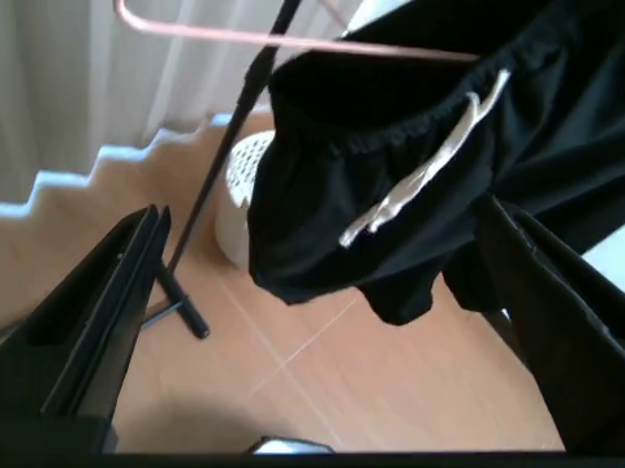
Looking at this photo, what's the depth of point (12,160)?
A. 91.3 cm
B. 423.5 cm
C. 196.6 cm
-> A. 91.3 cm
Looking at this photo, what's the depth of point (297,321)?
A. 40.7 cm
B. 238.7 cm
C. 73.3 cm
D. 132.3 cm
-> D. 132.3 cm
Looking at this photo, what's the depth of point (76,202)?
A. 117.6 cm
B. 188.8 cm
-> A. 117.6 cm
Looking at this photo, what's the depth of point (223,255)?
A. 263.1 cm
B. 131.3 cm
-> B. 131.3 cm
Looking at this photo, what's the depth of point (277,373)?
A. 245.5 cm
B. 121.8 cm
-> B. 121.8 cm
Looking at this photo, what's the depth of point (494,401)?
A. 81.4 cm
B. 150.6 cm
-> B. 150.6 cm
